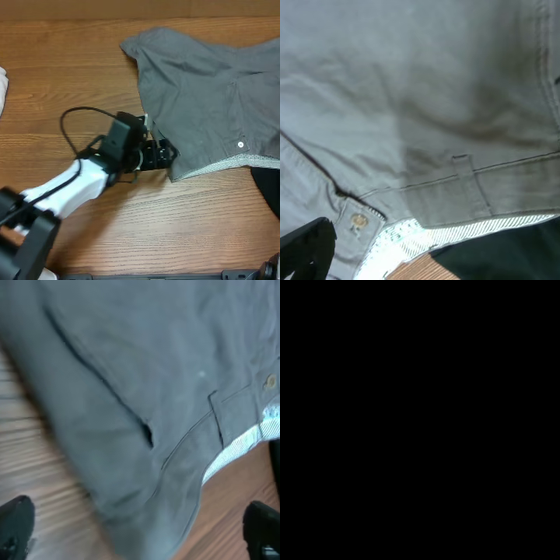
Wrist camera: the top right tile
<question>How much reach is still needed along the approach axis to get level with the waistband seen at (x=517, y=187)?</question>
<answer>8.3 cm</answer>
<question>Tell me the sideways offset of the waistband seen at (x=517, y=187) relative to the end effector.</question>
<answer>4.8 cm right</answer>
